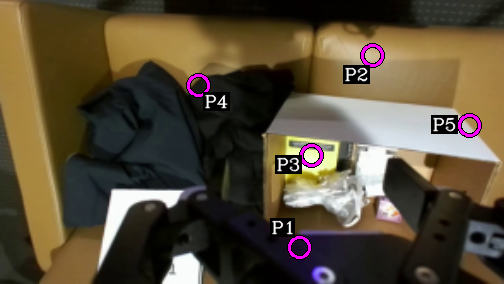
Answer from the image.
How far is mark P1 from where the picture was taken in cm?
approximately 7.9 cm

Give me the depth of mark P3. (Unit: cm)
approximately 79.3 cm

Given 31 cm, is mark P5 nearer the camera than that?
no

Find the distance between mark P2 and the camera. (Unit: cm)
approximately 70.7 cm

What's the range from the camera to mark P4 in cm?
approximately 73.9 cm

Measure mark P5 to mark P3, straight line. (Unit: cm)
approximately 39.3 cm

